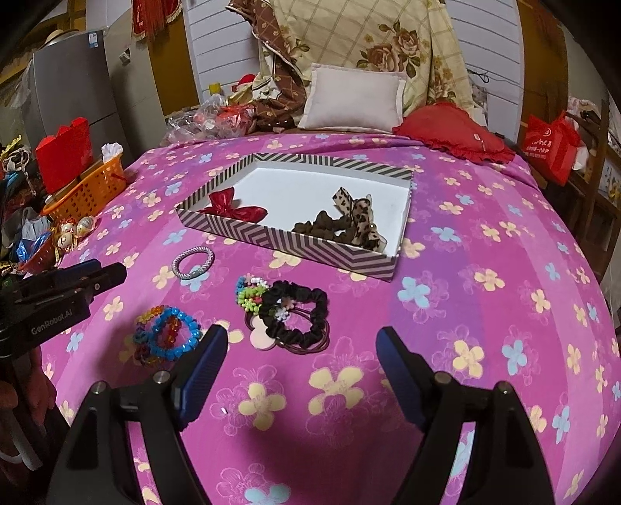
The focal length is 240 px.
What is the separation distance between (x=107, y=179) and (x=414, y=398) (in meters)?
0.820

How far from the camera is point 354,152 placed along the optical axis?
512 mm

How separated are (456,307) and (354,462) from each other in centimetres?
17.6

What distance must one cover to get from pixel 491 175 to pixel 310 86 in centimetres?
82.5

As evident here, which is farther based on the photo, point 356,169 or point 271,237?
point 356,169

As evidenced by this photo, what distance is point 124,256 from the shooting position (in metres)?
0.326

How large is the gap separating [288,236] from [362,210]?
0.086m

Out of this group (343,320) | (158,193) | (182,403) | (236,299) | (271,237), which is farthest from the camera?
(158,193)

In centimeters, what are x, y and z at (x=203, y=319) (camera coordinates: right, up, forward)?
(-10.0, -5.6, 22.8)

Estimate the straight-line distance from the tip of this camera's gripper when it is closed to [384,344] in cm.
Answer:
4.7

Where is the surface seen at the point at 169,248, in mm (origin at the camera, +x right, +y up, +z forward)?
(-199, 27, 323)

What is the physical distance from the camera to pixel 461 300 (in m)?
0.207

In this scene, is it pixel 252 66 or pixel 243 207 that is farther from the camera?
pixel 252 66

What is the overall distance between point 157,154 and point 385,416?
1040 millimetres

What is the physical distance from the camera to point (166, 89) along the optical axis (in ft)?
3.337

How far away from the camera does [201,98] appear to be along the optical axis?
1058 mm

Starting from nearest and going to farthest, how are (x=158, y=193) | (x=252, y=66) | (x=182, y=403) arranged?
1. (x=182, y=403)
2. (x=158, y=193)
3. (x=252, y=66)

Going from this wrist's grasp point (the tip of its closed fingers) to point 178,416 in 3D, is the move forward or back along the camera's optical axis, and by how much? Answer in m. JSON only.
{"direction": "back", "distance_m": 0.069}

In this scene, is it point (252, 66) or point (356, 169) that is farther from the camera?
point (252, 66)

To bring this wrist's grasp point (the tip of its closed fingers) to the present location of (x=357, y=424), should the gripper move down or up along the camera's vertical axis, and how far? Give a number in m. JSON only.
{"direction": "down", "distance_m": 0.082}

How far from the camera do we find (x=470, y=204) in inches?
13.00

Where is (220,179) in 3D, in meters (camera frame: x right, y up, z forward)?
(-0.148, 0.161, 0.405)

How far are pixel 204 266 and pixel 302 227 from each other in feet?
0.427

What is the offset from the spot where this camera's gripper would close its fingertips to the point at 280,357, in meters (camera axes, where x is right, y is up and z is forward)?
(-0.018, -0.043, 0.064)

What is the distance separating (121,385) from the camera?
6.83 inches

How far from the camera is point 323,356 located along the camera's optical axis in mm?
190

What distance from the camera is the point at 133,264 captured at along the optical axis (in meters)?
0.308
